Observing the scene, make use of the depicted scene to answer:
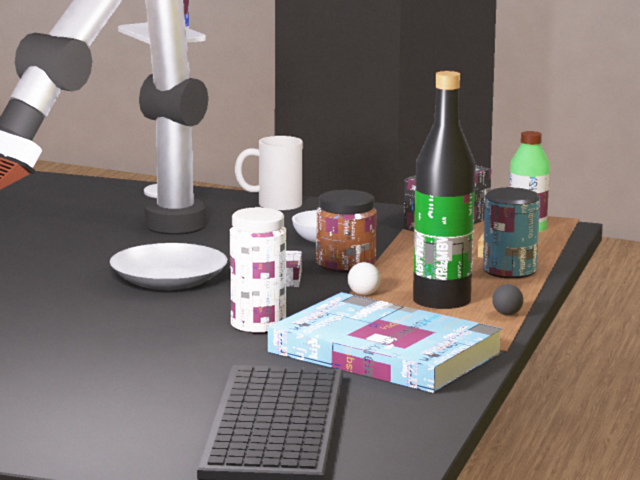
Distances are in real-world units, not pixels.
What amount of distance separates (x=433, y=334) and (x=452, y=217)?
209mm

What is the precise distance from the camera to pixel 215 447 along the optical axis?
2.056 metres

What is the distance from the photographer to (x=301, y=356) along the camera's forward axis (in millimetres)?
2348

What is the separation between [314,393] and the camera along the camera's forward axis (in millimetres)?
2213

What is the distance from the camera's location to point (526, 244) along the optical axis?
2.639 m

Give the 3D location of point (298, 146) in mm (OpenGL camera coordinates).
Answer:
(-32, 141, -2955)

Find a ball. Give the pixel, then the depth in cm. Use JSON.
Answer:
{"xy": [364, 278], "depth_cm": 255.7}

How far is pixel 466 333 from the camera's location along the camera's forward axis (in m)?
2.350

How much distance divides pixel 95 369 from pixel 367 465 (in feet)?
1.372

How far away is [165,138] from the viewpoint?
2818 mm

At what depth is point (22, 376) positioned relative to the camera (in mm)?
2295

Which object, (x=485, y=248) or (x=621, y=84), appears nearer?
(x=485, y=248)

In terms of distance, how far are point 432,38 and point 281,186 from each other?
1.028 meters

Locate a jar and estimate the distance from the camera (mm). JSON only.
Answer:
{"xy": [258, 269], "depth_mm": 2408}

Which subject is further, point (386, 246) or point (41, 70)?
point (386, 246)

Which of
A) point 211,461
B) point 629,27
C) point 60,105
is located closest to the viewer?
point 211,461

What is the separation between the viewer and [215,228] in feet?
9.428

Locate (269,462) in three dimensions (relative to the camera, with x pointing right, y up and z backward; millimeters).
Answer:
(-52, -229, -2020)

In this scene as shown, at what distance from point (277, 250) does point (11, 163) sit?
36.7 cm
